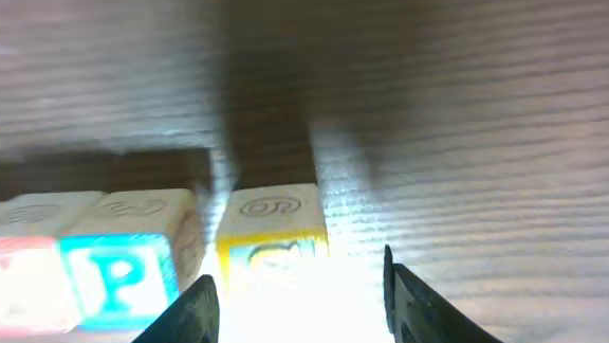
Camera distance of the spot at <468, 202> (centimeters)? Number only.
12.2
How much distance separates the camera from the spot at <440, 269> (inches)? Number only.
5.2
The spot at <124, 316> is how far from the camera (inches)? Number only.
3.7
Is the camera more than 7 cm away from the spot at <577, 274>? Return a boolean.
true
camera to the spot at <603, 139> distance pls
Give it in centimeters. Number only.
11.7
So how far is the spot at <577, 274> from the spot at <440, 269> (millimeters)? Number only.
56
